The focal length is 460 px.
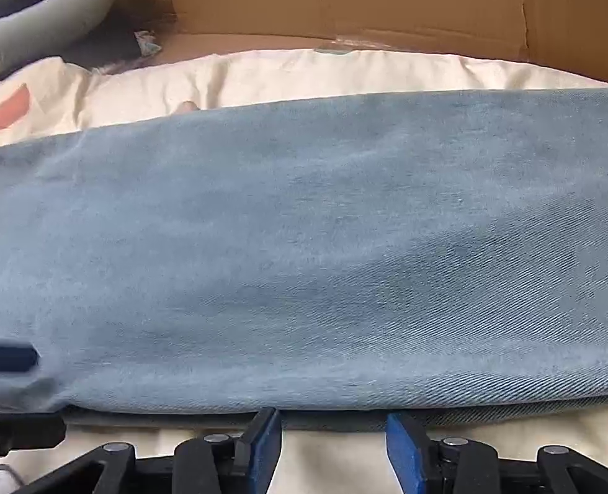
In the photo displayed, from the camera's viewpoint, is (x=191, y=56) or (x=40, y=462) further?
(x=191, y=56)

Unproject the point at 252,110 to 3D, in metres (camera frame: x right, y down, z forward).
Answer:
(-0.046, -0.120, 0.393)

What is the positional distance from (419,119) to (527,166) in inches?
3.65

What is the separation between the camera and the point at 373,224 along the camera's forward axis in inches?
10.80

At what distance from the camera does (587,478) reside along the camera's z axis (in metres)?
0.07

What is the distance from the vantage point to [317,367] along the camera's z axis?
221 millimetres

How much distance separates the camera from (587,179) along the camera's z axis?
250mm

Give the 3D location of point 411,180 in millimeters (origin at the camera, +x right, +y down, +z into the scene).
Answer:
(68, -44, 291)

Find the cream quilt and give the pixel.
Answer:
[595,447]

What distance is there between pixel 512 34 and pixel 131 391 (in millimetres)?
379

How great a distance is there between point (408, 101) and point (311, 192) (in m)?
0.12

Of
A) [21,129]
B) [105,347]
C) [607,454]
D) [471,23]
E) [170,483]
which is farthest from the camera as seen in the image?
[21,129]

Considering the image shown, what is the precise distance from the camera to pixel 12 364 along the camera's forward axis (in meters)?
0.23

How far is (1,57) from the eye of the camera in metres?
0.51

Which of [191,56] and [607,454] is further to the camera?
[191,56]

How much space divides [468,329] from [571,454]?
13.8 cm

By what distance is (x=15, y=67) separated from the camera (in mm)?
528

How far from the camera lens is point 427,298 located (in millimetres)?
232
